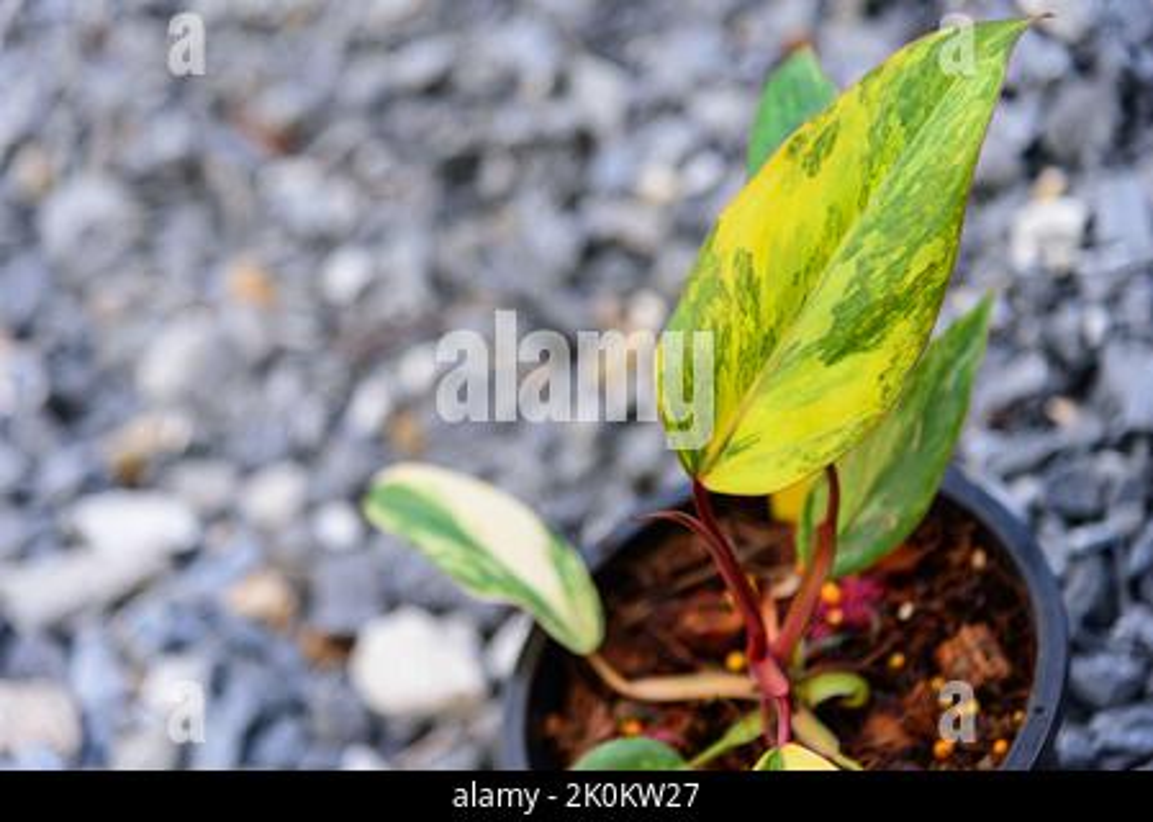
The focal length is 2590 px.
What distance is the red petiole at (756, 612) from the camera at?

53.5 centimeters

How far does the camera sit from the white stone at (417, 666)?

69.9 centimeters

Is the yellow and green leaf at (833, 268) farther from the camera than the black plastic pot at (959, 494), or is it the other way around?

the black plastic pot

